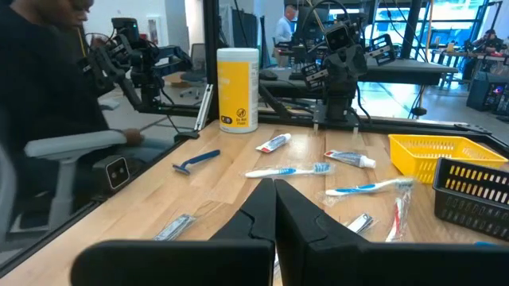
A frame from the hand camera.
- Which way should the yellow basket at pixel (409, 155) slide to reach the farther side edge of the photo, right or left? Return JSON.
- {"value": "left"}
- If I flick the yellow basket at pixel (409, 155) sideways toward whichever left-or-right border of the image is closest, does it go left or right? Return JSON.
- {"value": "right"}
